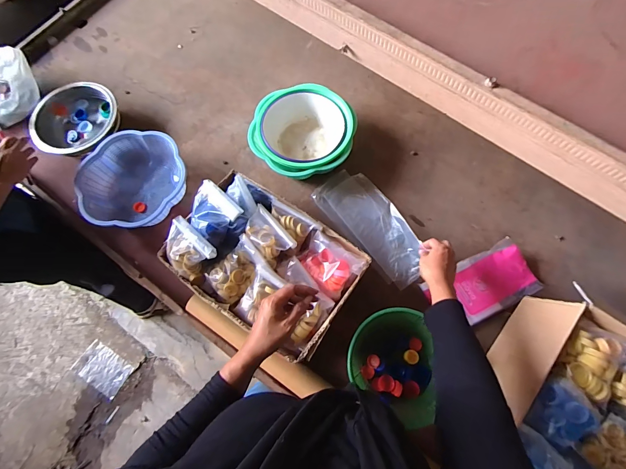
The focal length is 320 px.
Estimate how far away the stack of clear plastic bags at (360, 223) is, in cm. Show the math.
Edge pixels: (323, 183), (418, 278)
Real size ~ 33.0 cm
Size in pixels = sqrt((418 - 323)**2 + (278 - 183)**2) = 134 px
Depth = focal length * real size / size in pixels = 320 * 33.0 / 134 = 78.8 cm
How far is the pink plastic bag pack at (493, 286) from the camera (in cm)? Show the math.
Edge pixels: (457, 299), (526, 262)
Real size ~ 17.7 cm
Size in pixels = sqrt((526 - 457)**2 + (299 - 262)**2) = 78 px
Depth = focal length * real size / size in pixels = 320 * 17.7 / 78 = 72.6 cm
